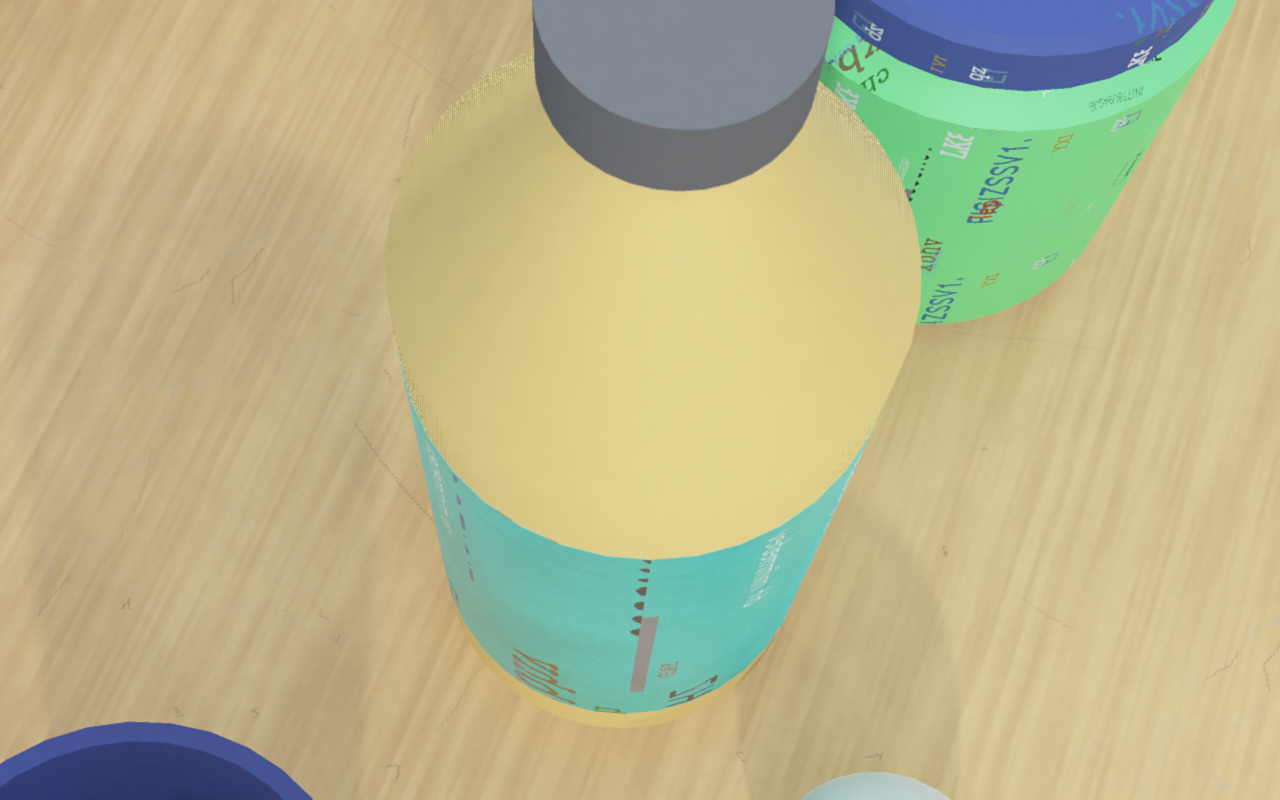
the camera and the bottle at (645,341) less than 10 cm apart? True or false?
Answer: False.
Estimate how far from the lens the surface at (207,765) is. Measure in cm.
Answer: 28.9 cm.
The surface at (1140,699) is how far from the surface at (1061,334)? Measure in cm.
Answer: 7.8 cm.
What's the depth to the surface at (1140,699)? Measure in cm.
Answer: 36.9 cm.
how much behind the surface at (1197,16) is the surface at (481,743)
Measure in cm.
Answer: 5.4 cm.
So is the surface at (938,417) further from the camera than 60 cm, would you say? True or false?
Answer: False.
